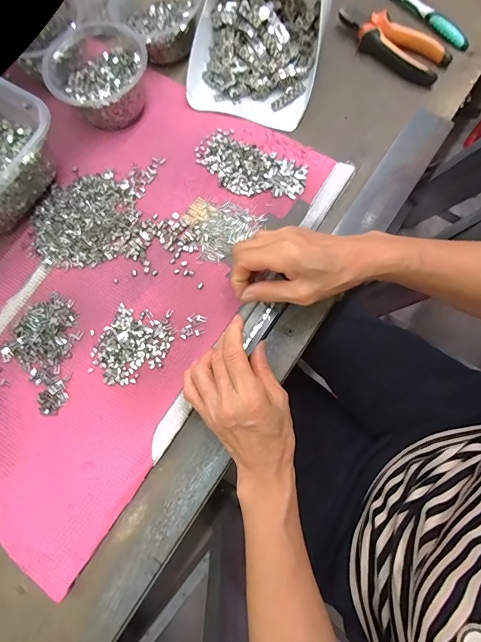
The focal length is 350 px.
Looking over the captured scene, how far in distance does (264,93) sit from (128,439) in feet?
1.43

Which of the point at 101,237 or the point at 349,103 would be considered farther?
the point at 349,103

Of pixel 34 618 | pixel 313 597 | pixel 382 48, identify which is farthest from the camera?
pixel 382 48

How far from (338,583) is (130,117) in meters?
0.60

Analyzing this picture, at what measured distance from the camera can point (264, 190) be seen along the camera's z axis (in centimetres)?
40.8

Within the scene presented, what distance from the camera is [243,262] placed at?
0.32m

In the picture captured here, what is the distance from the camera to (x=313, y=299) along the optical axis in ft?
1.04

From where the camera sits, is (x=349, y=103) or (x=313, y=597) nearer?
(x=313, y=597)

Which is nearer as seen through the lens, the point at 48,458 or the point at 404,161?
the point at 48,458

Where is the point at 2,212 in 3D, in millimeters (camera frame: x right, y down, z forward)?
(-258, -117, 383)

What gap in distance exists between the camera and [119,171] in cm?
42.8

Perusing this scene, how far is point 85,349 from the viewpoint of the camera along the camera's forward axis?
1.229 feet

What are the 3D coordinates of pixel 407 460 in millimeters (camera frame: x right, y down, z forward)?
(191, 160, 406)

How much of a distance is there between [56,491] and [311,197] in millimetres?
406

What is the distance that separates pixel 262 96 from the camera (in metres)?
0.44

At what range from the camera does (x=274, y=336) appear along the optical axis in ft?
1.25

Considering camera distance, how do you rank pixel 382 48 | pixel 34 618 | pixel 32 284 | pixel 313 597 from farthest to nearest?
pixel 382 48
pixel 32 284
pixel 34 618
pixel 313 597

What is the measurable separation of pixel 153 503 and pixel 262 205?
335 mm

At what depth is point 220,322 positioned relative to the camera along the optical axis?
37.4cm

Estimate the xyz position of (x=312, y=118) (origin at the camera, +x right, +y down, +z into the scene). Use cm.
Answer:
(9.0, -25.3, 44.3)

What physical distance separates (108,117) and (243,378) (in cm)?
34.9

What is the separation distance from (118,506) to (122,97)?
43.5 cm

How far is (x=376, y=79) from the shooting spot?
1.488 feet
